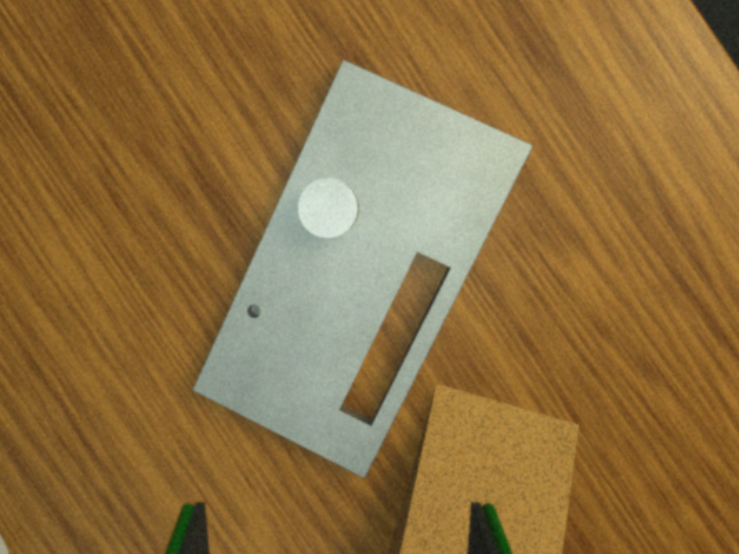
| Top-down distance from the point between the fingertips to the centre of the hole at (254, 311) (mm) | 59 |
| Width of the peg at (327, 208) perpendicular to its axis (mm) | 27 |
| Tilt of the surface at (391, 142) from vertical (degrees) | 90 |
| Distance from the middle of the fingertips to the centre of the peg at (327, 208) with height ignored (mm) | 75 |
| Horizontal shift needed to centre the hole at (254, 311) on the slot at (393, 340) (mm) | 70 |
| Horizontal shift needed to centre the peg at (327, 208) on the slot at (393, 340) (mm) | 71 |
